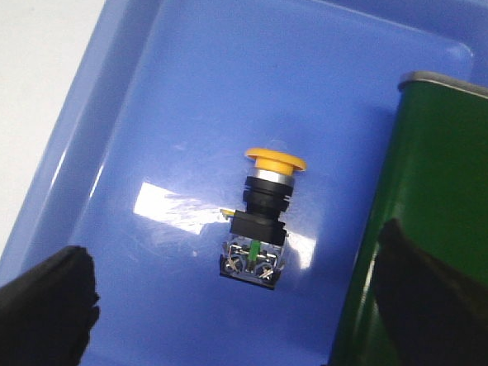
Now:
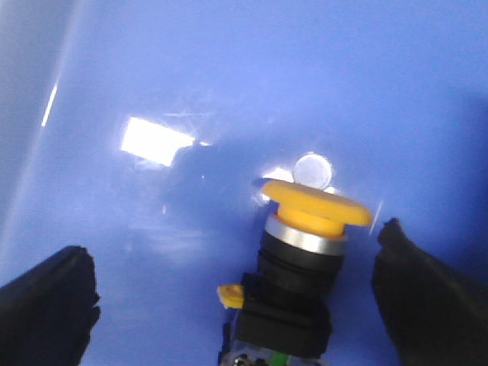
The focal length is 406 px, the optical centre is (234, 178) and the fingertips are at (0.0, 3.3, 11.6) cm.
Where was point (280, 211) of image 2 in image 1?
[256, 164]
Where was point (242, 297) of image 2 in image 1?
[233, 211]
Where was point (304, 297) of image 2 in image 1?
[270, 208]
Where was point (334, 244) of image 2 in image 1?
[287, 178]
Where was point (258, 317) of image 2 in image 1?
[243, 220]
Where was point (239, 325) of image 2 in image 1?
[232, 225]
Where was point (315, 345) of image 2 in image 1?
[276, 236]
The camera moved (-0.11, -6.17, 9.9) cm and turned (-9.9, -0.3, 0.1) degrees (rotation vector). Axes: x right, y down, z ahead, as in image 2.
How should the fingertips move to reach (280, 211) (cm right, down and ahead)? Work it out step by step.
Match in image 1: (256, 164)
Lens distortion: small
Corrected for the turn = (256, 164) rotated by (9.9, 0.3, -0.1) degrees = (259, 93)
Disparity in y = 93 - 211 = -118 px
Pixels from centre = 93 - 178 = -85 px
Depth = (focal length · move down - pixels from centre · move ahead) / disparity = (406 · (-6.17) - (-85) · 9.9) / (-118) = (-2505.02 - (-841.5)) / (-118) = -1663.52 / (-118) = 14.1 cm
Right of the camera = (x - centre x) · depth / focal length = (280 - 234) · 14.1 / 406 = 1.6 cm
Down from the camera = (y - centre y) · depth / focal length = (211 - 178) · 14.1 / 406 = 1.1 cm
Offset = (right, down, depth) - fingertips = (1.6, 1.1, 14.1) - (0.0, 3.3, 11.6) = (1.6, -2.2, 2.5) cm
Between the fingers? no
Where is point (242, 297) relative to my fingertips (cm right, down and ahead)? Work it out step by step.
Match in image 1: (233, 211)
Lens distortion: small
Corrected for the turn = (233, 211) rotated by (9.9, 0.3, -0.1) degrees = (235, 141)
Disparity in y = 141 - 297 = -156 px
Pixels from centre = 141 - 178 = -37 px
Depth = (focal length · move down - pixels from centre · move ahead) / disparity = (406 · (-6.17) - (-37) · 9.9) / (-156) = (-2505.02 - (-366.3)) / (-156) = -2138.72 / (-156) = 13.7 cm
Right of the camera = (x - centre x) · depth / focal length = (242 - 234) · 13.7 / 406 = 0.3 cm
Down from the camera = (y - centre y) · depth / focal length = (297 - 178) · 13.7 / 406 = 4.0 cm
Offset = (right, down, depth) - fingertips = (0.3, 4.0, 13.7) - (0.0, 3.3, 11.6) = (0.3, 0.7, 2.1) cm
Between the fingers? no
